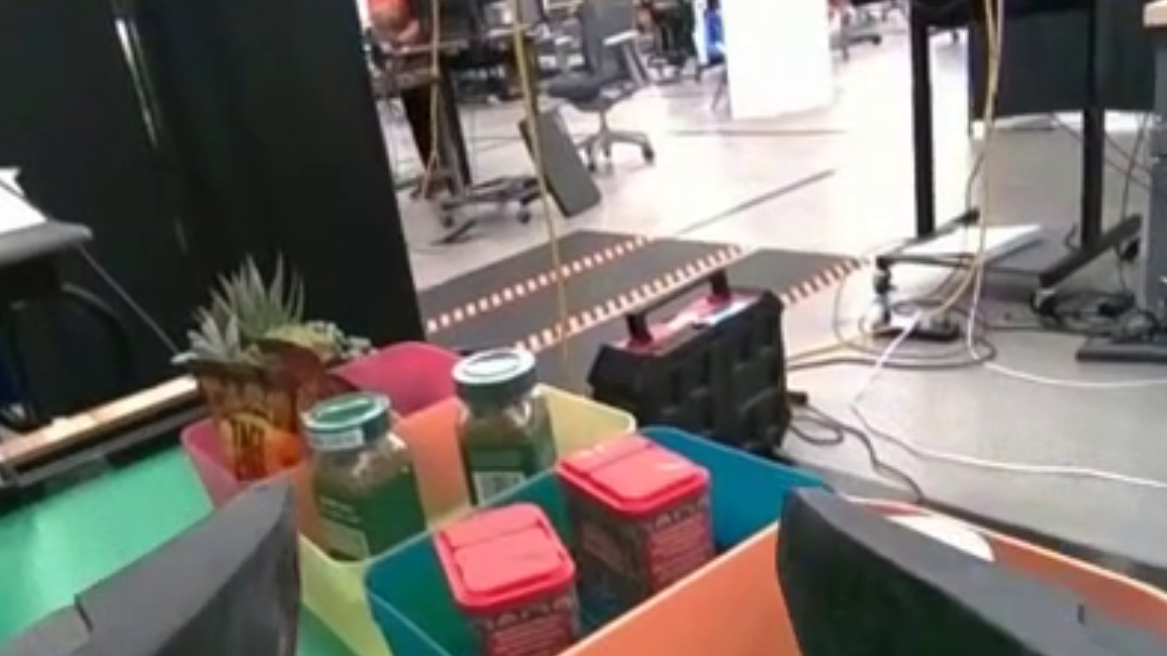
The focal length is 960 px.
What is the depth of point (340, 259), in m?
2.226
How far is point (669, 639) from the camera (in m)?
0.345
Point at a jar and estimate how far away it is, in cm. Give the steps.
Pixel: (506, 428)
Edges: (460, 432), (547, 413)
Size in the image = √((547 − 460)² + (432 − 413)²) = 89 px
Real size ≈ 4.7 cm
Distance = focal length × real size ÷ size in the image = 960 × 4.7 ÷ 89 = 50.7 cm
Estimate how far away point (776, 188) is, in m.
4.376
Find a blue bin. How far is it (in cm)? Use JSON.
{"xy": [755, 488], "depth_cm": 45.8}
